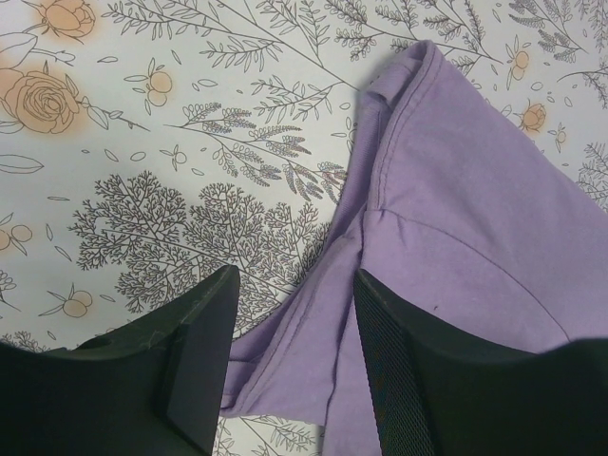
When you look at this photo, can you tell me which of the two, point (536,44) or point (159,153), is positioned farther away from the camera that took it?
Point (536,44)

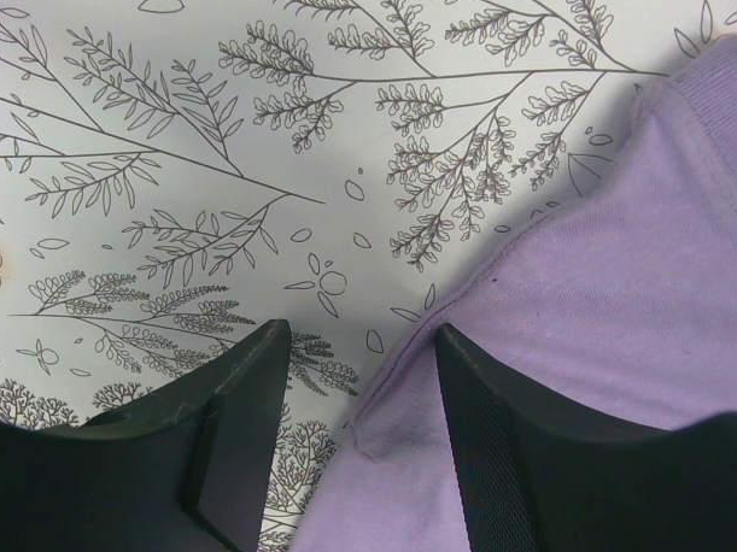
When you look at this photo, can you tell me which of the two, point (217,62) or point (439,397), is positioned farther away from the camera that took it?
Point (439,397)

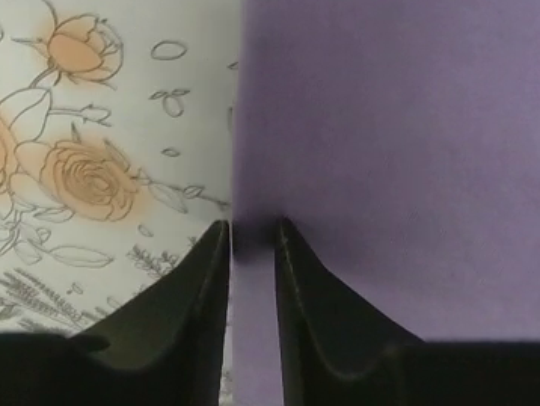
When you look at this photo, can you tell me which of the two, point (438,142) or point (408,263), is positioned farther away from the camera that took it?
Point (408,263)

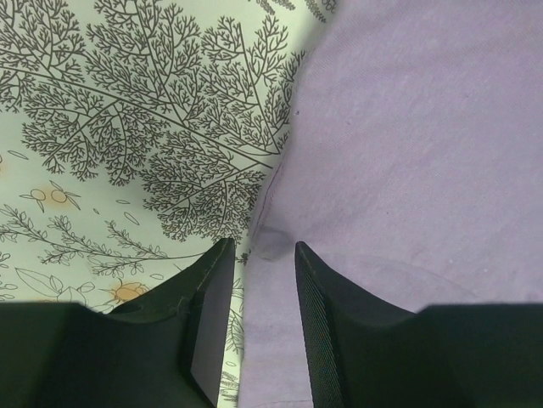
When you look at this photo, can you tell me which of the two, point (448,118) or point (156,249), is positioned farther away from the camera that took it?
Point (156,249)

